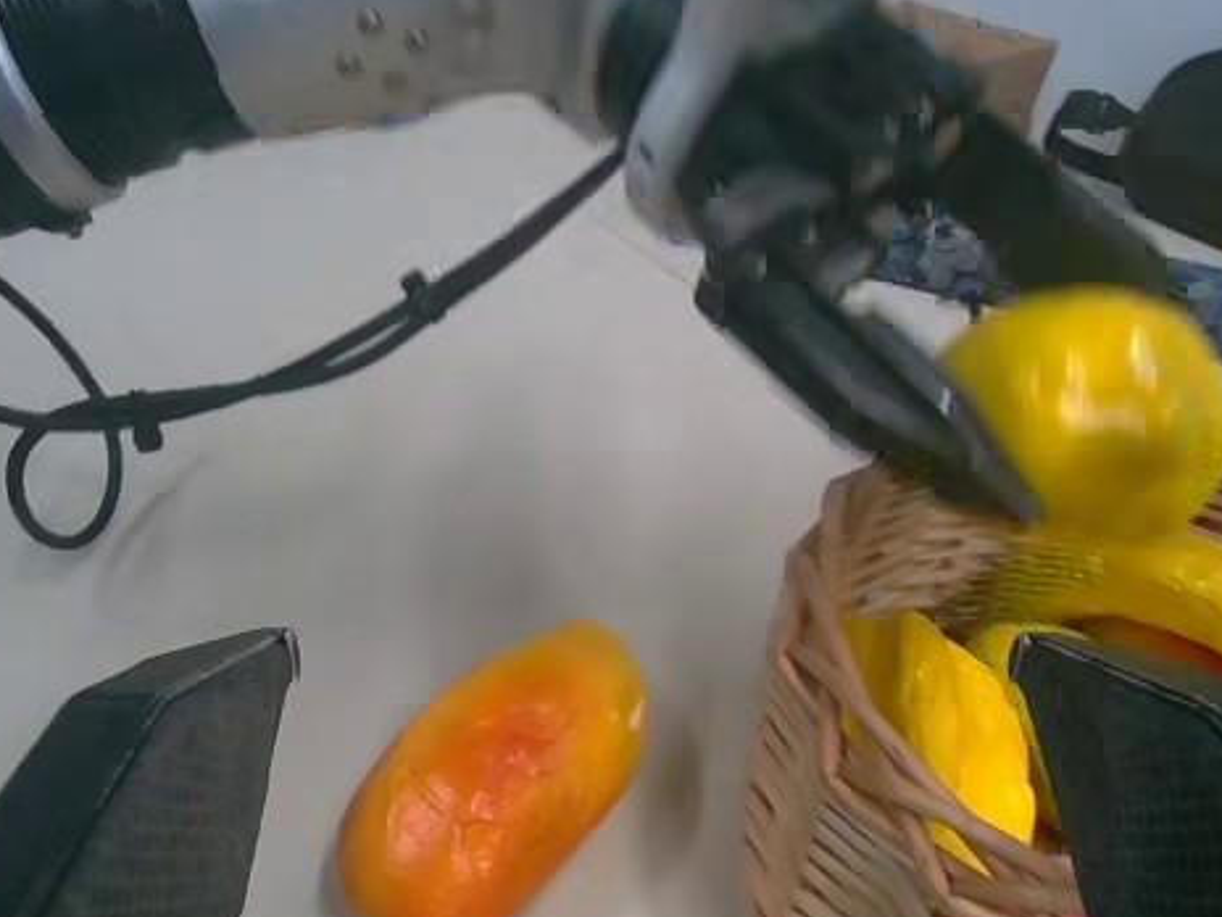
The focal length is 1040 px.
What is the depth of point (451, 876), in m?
0.25
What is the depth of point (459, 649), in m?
0.35
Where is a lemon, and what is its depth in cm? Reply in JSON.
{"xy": [1099, 386], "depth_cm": 18.4}
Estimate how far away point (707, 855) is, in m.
0.30
